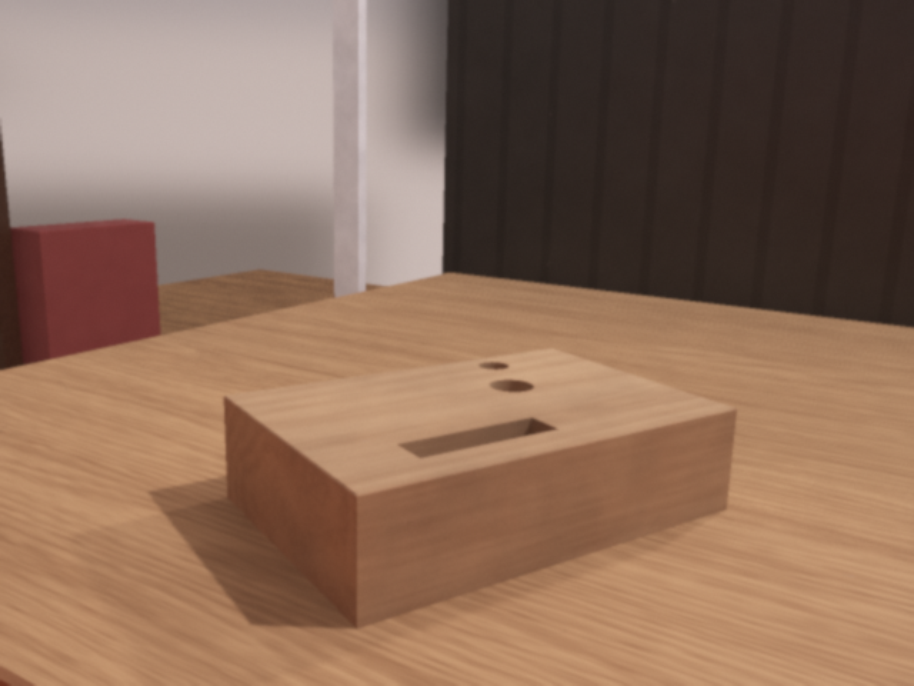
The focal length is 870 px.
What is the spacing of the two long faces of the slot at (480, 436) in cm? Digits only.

1.5

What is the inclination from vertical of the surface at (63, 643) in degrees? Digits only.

90

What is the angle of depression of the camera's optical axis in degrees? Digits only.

13

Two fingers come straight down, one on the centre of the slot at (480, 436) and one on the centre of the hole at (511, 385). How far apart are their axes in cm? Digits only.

6.5

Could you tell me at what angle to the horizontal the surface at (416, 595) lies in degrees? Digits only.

90

